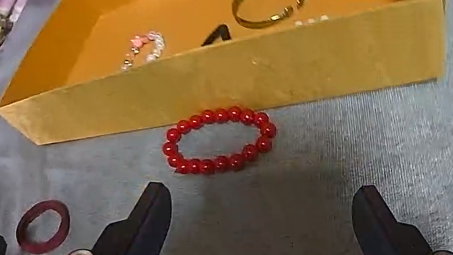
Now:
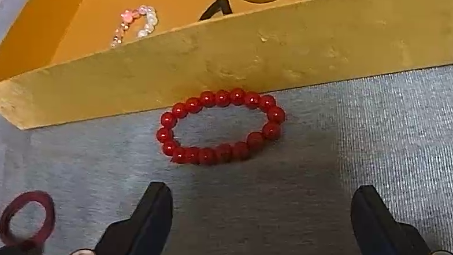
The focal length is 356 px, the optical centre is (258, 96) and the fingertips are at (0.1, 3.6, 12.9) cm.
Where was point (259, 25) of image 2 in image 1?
[252, 49]
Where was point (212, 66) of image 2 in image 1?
[212, 87]
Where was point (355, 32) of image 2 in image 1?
[337, 55]
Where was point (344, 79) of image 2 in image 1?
[330, 97]
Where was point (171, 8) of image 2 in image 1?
[177, 33]
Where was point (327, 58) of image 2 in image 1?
[313, 79]
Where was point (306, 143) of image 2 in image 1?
[293, 154]
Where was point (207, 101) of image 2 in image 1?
[207, 118]
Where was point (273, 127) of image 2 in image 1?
[265, 141]
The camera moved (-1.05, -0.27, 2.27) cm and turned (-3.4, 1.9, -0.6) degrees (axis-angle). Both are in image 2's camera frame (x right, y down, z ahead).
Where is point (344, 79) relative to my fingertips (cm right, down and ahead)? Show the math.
Match in image 1: (330, 97)
Lens distortion: small
Without the rotation = (330, 97) rotated by (3.4, -1.9, 0.6) degrees = (318, 77)
Shift in x = 318 − 344 = -26 px
Pixels from centre = 318 − 258 = 60 px
Depth = (focal length × move right − pixels from centre × move ahead) / shift = (356 × (-1.05) − 60 × 2.27) / (-26) = (-373.8 − 136.2) / (-26) = -510 / (-26) = 19.6 cm
Right of the camera ≈ 4.9 cm
Down from the camera ≈ -0.9 cm
Offset = (right, down, depth) − fingertips = (4.9, -0.9, 19.6) − (0.1, 3.6, 12.9) = (4.8, -4.5, 6.7) cm
Between the fingers? no
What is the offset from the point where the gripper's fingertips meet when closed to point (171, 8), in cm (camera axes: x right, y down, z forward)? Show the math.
Match in image 1: (177, 33)
Lens distortion: small
Without the rotation = (177, 33) rotated by (3.4, -1.9, 0.6) degrees = (164, 9)
Shift in x = 164 − 171 = -7 px, too small to triangulate
Depth ≈ 28.8 cm
Right of the camera ≈ -7.4 cm
Down from the camera ≈ -7.4 cm
Offset = (right, down, depth) − fingertips = (-7.4, -7.4, 28.8) − (0.1, 3.6, 12.9) = (-7.5, -11.0, 15.9) cm
Between the fingers? no
